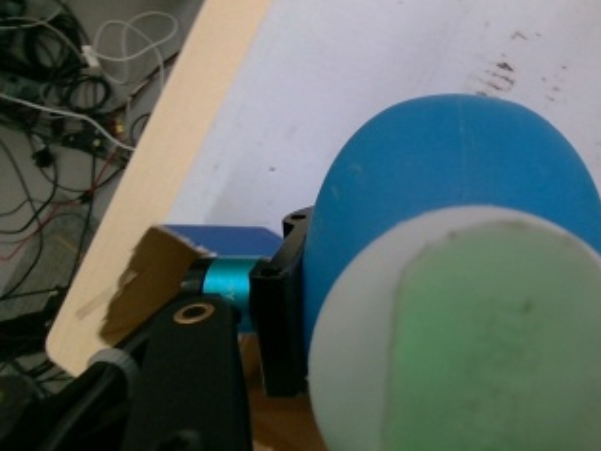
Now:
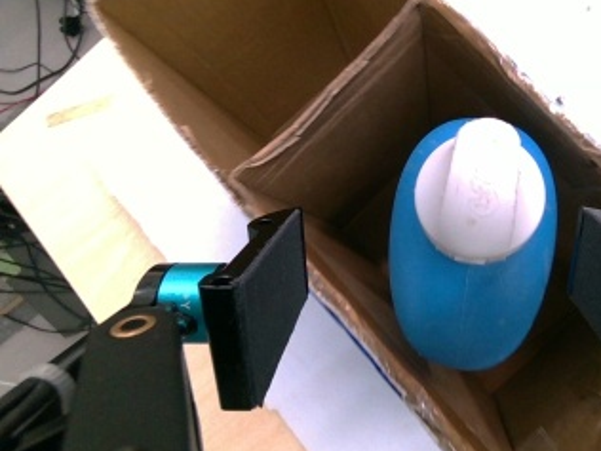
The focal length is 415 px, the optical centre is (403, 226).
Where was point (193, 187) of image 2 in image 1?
hidden
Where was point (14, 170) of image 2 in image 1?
[69, 356]
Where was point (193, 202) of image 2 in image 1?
hidden
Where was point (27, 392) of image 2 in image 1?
on the gripper
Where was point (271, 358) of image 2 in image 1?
on the gripper
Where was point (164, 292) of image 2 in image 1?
on the gripper
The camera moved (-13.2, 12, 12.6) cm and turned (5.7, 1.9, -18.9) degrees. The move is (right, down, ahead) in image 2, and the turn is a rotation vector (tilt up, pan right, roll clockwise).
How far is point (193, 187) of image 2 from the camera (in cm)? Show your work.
Match in image 1: hidden, so can't triangulate
Estimated depth ≈ 34.4 cm
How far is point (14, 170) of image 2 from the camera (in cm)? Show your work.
Match in image 1: (69, 356)
Lens distortion: small
With the camera's turn undone = (69, 356) rotated by (-5.7, -1.9, 18.9) degrees = (5, 281)
Shift in y = 281 - 170 = 111 px
Pixels from centre = 281 - 226 = 55 px
Depth = (focal length * move down - pixels from centre * move ahead) / shift = (415 * 12 - 55 * 12.6) / 111 = (4980 - 693) / 111 = 4287 / 111 = 38.6 cm
